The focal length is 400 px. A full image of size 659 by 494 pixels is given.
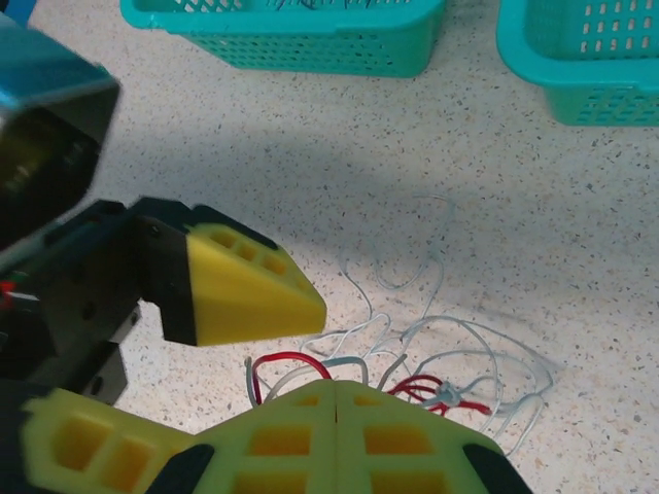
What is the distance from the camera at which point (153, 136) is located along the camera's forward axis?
41.8 cm

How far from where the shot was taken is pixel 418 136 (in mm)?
316

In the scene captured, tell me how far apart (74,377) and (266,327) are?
70 millimetres

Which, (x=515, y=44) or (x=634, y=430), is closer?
(x=515, y=44)

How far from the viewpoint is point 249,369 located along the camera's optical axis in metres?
0.312

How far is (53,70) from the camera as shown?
0.282 ft

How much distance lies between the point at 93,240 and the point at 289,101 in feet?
0.884

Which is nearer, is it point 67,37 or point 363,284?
point 363,284

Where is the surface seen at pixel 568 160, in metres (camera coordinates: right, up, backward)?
(0.163, 0.062, -0.274)

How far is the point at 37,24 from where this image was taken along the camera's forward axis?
54.7cm

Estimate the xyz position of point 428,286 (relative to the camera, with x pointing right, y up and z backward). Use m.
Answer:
(0.069, -0.025, -0.286)

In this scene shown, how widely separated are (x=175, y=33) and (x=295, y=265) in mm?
224

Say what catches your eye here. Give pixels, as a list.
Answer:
- cables (445, 391)

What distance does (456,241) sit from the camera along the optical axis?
0.941 ft

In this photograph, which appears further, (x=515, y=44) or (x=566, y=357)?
(x=566, y=357)

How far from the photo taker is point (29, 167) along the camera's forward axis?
9.1cm

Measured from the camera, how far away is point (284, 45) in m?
0.305

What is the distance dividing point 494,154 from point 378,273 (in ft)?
0.397
